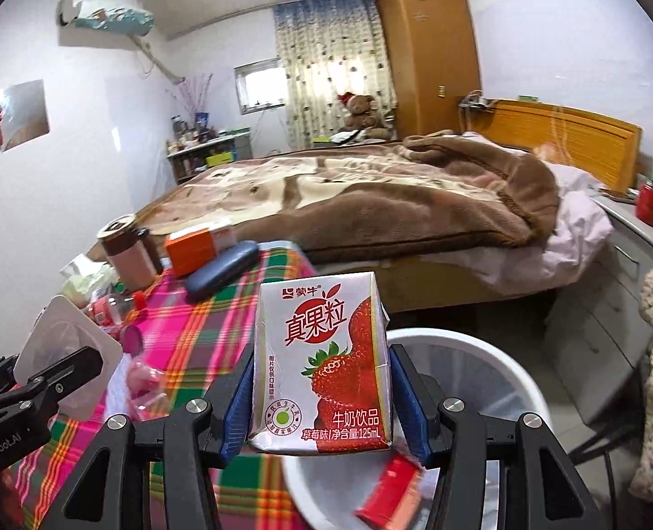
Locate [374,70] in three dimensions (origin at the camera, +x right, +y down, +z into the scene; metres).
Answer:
(0.453, -1.820, 2.140)

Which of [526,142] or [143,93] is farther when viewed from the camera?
[143,93]

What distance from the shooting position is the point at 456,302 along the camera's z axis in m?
0.686

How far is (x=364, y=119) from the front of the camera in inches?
92.27

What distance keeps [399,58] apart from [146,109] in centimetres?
215.9

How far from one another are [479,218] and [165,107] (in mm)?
2805

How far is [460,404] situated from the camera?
0.236 feet

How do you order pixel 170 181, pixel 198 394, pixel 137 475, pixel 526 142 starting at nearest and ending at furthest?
1. pixel 137 475
2. pixel 198 394
3. pixel 526 142
4. pixel 170 181

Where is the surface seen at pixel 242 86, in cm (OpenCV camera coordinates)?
(-81.2, -178.9, 230.1)

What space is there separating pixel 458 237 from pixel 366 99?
2.228m

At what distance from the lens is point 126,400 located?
0.211 metres

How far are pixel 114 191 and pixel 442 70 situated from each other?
247.5 cm

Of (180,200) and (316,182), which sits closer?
(316,182)

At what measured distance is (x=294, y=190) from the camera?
3.273 ft

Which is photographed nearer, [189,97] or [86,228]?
[86,228]

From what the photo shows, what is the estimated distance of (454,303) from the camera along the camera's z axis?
691mm

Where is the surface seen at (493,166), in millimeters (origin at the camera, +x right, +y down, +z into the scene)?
(650, -392, 913)

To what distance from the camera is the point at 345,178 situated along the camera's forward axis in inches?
42.83

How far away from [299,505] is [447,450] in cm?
15.9

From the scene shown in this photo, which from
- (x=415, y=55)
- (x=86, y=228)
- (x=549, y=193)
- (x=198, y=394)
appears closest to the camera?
(x=198, y=394)

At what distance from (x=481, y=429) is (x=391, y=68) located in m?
2.803

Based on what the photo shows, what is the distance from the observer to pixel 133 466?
0.047m

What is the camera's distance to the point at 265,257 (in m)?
0.479
